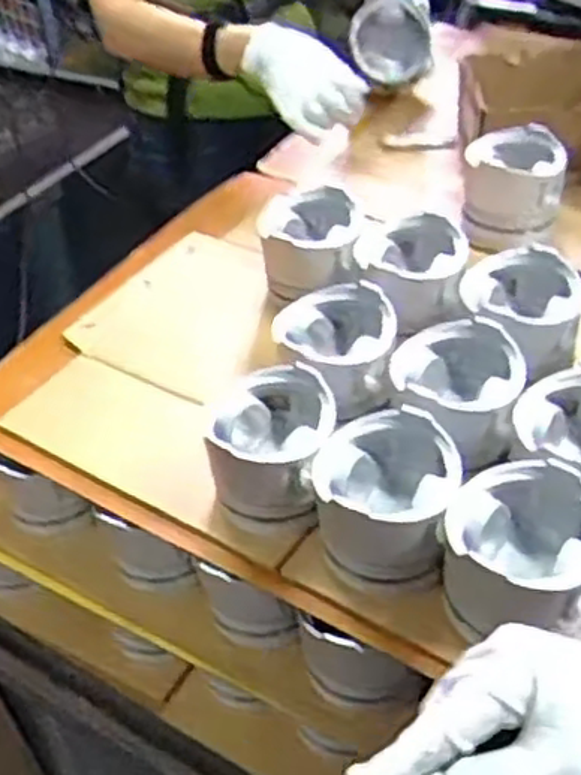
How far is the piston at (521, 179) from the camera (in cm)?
100.2
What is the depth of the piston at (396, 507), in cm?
67.4
